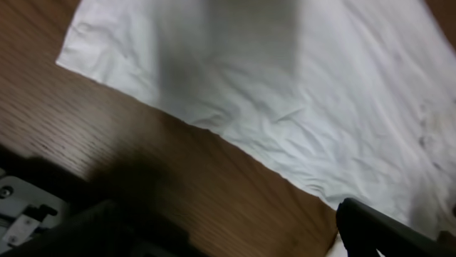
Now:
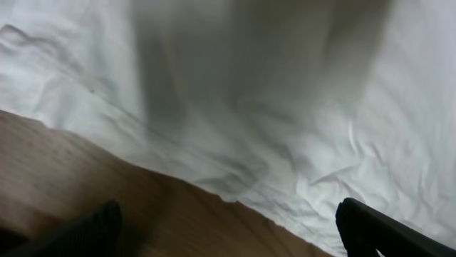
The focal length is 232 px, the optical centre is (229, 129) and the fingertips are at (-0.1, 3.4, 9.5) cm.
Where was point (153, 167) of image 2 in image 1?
[162, 108]
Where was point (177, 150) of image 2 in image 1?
[177, 98]
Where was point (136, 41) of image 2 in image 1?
[151, 27]
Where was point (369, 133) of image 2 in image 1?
[303, 83]
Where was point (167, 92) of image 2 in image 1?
[169, 57]
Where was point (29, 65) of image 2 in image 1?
[91, 42]
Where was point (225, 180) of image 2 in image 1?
[212, 119]
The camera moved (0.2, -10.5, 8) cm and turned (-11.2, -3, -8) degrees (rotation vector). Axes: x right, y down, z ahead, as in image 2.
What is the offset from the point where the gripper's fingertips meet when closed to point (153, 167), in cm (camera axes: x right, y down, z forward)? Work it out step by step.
Same point in image 1: (162, 108)
Lens distortion: small
With the camera's turn undone = (162, 108) rotated by (11.2, 3, 8) degrees = (179, 53)
Shift in y = 53 - 167 = -114 px
Pixels from centre = 53 - 129 = -76 px
Depth = (focal length * move down - pixels from centre * move ahead) / shift = (232 * (-10.5) - (-76) * 8) / (-114) = (-2436 - (-608)) / (-114) = -1828 / (-114) = 16.0 cm
Right of the camera = (x - centre x) * depth / focal length = (153 - 229) * 16.0 / 232 = -5.2 cm
Down from the camera = (y - centre y) * depth / focal length = (167 - 129) * 16.0 / 232 = 2.6 cm
Offset = (right, down, depth) - fingertips = (-5.2, 2.6, 16.0) - (-0.1, 3.4, 9.5) = (-5.1, -0.8, 6.5) cm
Between the fingers? no
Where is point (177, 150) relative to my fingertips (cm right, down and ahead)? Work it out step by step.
Same point in image 1: (177, 98)
Lens distortion: small
With the camera's turn undone = (177, 98) rotated by (11.2, 3, 8) degrees = (196, 44)
Shift in y = 44 - 150 = -106 px
Pixels from centre = 44 - 129 = -85 px
Depth = (focal length * move down - pixels from centre * move ahead) / shift = (232 * (-10.5) - (-85) * 8) / (-106) = (-2436 - (-680)) / (-106) = -1756 / (-106) = 16.6 cm
Right of the camera = (x - centre x) * depth / focal length = (177 - 229) * 16.6 / 232 = -3.7 cm
Down from the camera = (y - centre y) * depth / focal length = (150 - 129) * 16.6 / 232 = 1.5 cm
Offset = (right, down, depth) - fingertips = (-3.7, 1.5, 16.6) - (-0.1, 3.4, 9.5) = (-3.6, -1.9, 7.1) cm
Between the fingers? no
